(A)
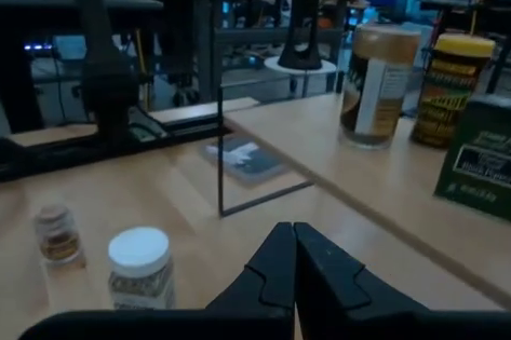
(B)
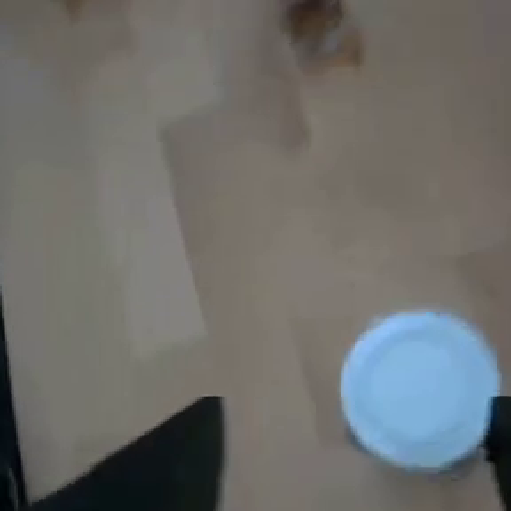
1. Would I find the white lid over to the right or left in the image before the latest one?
Left.
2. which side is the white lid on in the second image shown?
Right.
